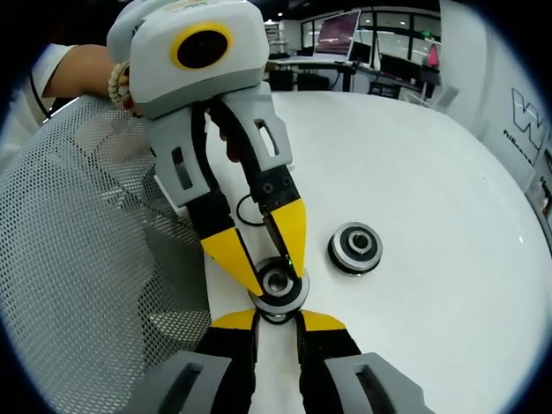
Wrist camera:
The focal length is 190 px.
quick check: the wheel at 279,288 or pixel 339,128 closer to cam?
the wheel at 279,288

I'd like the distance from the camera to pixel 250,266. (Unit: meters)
About 0.104 meters from the camera.

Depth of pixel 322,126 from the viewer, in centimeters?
Approximately 29.1 centimeters.

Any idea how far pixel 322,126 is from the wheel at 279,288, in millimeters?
About 271 millimeters apart.

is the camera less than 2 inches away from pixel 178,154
no

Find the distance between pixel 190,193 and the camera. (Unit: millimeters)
96 millimeters, roughly.

